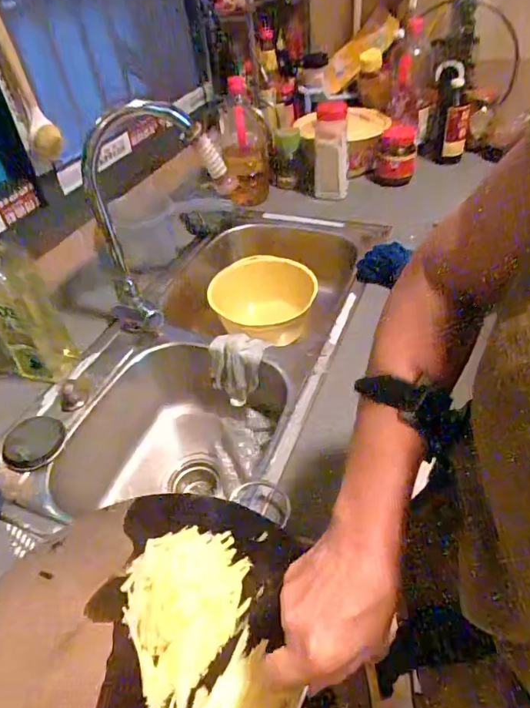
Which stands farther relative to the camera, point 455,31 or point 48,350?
point 455,31

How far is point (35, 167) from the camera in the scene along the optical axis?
781mm

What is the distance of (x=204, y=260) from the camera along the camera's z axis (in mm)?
1028

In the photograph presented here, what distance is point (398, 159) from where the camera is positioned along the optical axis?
40.38 inches

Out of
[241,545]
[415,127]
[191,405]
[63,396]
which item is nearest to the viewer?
[241,545]

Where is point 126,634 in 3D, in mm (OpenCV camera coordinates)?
(-125, 252, 433)

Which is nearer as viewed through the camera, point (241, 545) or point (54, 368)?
point (241, 545)

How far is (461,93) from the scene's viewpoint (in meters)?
1.056

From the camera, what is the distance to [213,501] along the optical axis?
1.716 feet

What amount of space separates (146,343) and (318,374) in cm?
30.3

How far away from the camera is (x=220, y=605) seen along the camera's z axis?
43.8cm

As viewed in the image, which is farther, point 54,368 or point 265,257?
point 265,257

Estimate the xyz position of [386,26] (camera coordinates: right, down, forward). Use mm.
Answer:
(265, -712, 1039)

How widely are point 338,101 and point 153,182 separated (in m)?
0.470

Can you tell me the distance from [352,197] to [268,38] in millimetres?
353

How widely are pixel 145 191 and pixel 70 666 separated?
0.785 metres

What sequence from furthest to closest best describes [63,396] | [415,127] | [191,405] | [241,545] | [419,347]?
[415,127] → [191,405] → [63,396] → [241,545] → [419,347]

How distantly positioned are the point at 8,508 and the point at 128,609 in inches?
9.40

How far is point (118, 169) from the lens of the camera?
0.906 m

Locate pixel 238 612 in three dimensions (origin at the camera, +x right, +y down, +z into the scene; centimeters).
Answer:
(-2.4, 23.4, 43.6)

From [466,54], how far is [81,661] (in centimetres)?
130.9

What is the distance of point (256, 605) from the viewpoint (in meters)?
0.440

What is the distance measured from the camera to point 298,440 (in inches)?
24.95
